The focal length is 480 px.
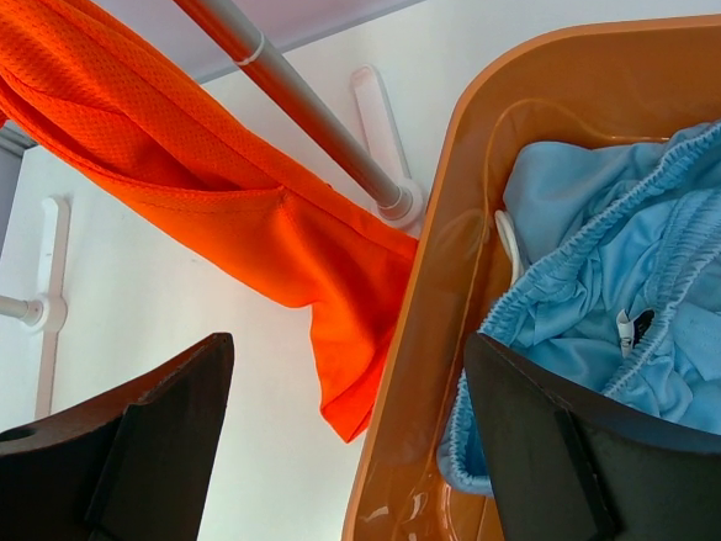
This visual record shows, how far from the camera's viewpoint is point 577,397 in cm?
9.3

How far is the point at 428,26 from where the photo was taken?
0.56 m

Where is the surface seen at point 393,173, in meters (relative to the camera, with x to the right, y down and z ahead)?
(0.034, -0.099, 0.494)

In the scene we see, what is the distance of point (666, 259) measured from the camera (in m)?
0.31

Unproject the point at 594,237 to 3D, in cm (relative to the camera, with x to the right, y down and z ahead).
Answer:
(15.7, -2.2, 32.4)

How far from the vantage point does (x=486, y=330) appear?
33.4 centimetres

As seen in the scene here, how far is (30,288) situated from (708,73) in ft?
2.70

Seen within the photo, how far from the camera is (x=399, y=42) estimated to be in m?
0.57

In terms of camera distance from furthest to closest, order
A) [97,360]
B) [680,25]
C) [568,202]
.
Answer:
[97,360] > [568,202] > [680,25]

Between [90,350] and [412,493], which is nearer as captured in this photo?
[412,493]

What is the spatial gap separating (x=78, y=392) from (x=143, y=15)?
488 mm

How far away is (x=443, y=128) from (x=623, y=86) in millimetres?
207

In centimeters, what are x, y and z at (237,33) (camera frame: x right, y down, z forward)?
(-6.4, -12.3, 25.0)

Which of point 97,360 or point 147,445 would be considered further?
point 97,360

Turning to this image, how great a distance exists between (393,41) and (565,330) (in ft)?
1.31

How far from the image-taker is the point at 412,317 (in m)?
0.29

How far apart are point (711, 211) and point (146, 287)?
58.3cm

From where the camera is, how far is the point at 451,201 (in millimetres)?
322

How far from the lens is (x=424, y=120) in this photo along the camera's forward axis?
0.52 m

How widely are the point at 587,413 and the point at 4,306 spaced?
0.72m

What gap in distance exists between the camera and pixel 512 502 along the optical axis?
109 millimetres

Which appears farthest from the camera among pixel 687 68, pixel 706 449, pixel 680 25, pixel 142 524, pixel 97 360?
pixel 97 360

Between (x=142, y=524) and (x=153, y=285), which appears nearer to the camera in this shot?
(x=142, y=524)
